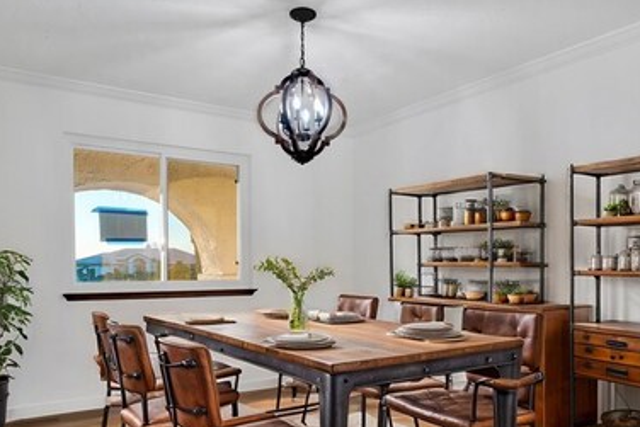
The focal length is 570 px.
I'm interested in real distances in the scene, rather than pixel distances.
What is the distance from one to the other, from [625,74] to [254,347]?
3.05m

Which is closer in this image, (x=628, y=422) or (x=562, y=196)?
(x=628, y=422)

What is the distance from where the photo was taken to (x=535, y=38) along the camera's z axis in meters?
3.87

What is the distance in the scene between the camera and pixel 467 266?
4.53m

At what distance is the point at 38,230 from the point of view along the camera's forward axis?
4481mm

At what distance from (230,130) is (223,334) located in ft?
10.3

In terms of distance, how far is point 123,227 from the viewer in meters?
5.02

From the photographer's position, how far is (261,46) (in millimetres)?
4005

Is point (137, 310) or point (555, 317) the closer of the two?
point (555, 317)

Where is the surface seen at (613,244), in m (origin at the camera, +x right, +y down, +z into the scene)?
(1.98, 0.21, 3.85)

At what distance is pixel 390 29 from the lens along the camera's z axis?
12.3 ft

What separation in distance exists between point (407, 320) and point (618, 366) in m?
1.26

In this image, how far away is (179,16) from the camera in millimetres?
3521

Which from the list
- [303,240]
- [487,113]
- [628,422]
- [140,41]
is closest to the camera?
[628,422]

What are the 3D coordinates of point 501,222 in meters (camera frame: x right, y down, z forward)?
(1.38, 0.07, 4.36)

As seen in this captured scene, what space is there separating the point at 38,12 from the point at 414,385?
125 inches

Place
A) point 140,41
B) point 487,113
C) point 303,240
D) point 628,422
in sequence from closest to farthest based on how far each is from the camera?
point 628,422 < point 140,41 < point 487,113 < point 303,240

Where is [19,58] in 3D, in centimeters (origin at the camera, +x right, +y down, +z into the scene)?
(-217, -111, 419)

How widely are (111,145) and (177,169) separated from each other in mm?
649

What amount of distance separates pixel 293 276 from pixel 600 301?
2267 millimetres

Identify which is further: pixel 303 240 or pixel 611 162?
pixel 303 240

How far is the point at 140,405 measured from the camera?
9.17 feet

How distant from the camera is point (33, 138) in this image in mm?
4541
